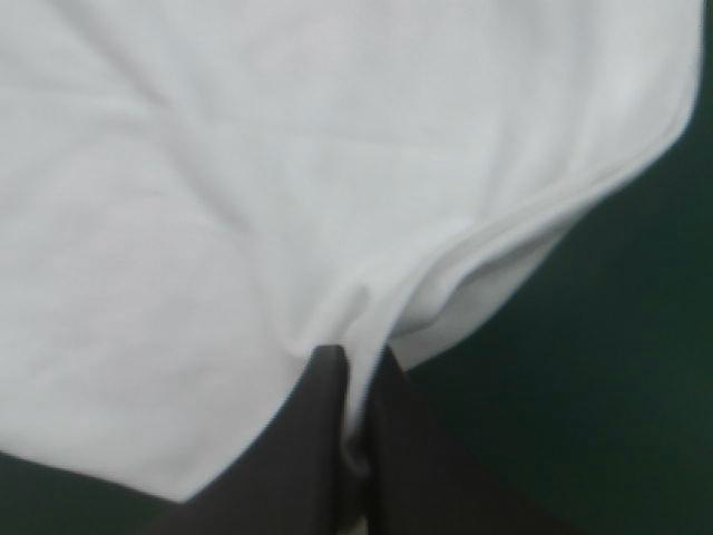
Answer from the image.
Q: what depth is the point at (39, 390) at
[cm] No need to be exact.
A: Depth: 17 cm.
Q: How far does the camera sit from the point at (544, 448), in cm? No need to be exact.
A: 17 cm.
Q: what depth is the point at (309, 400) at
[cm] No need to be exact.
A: About 9 cm.
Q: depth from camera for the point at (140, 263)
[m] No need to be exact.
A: The camera is 0.17 m from the point at (140, 263).
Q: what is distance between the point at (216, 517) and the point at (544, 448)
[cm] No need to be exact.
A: The distance is about 13 cm.
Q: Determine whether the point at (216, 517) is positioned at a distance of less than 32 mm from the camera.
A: no
